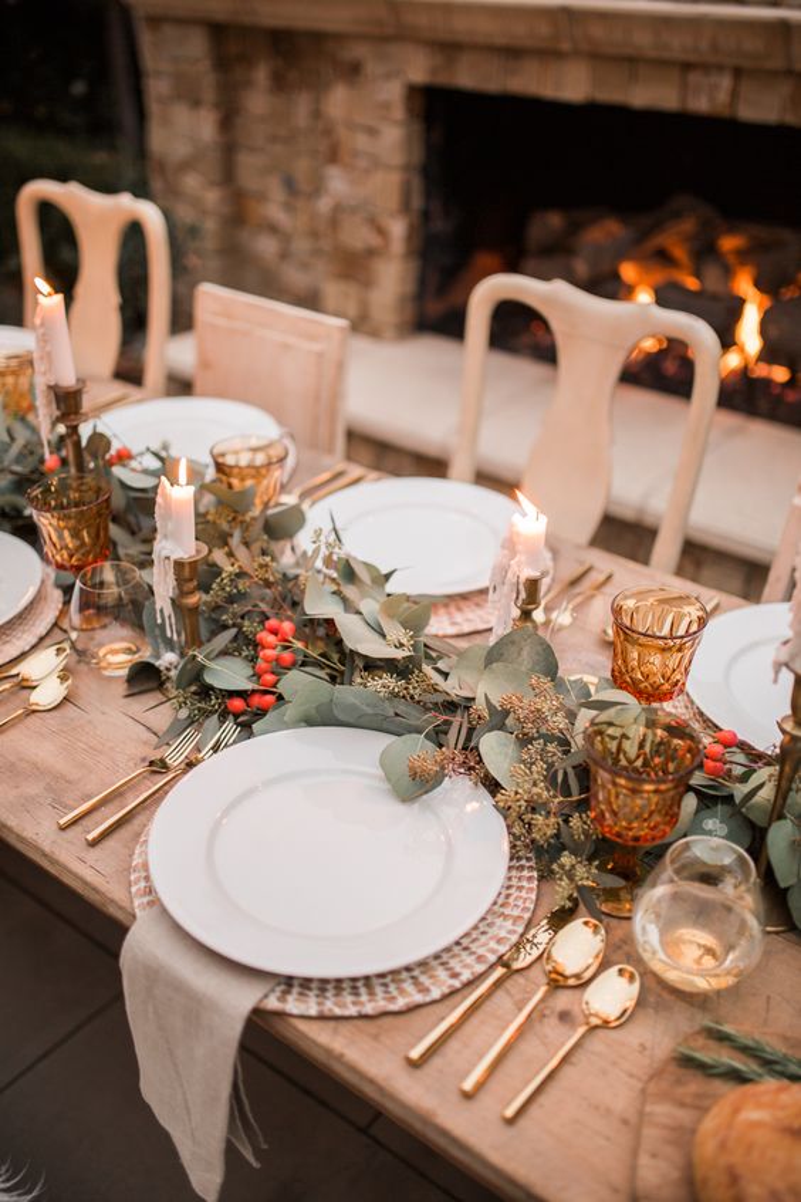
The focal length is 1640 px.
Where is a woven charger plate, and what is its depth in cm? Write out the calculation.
Pixel: (401, 979)
Opposite edges: (137, 911), (509, 948)
Size in pixels = √((509 − 137)² + (948 − 911)²) = 374 px
Physical size ≈ 26.1 cm
Depth = focal length × physical size ÷ size in pixels = 1640 × 26.1 ÷ 374 = 114.4 cm
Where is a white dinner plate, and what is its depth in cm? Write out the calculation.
Pixel: (324, 857)
Opposite edges: (151, 843), (503, 871)
Size in pixels = √((503 − 151)² + (871 − 843)²) = 353 px
Physical size ≈ 26.2 cm
Depth = focal length × physical size ÷ size in pixels = 1640 × 26.2 ÷ 353 = 121.7 cm
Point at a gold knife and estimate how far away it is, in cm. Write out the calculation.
Pixel: (494, 979)
Opposite edges: (409, 1063), (574, 901)
Size in pixels = √((574 − 409)² + (1063 − 901)²) = 231 px
Physical size ≈ 16.4 cm
Depth = focal length × physical size ÷ size in pixels = 1640 × 16.4 ÷ 231 = 116.4 cm
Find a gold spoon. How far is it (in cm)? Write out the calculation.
Pixel: (560, 972)
Opposite edges: (463, 1093), (598, 922)
Size in pixels = √((598 − 463)² + (1093 − 922)²) = 218 px
Physical size ≈ 15.5 cm
Depth = focal length × physical size ÷ size in pixels = 1640 × 15.5 ÷ 218 = 116.6 cm
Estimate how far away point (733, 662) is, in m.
1.48
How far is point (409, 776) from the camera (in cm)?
125.4
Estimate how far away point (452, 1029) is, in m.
1.11
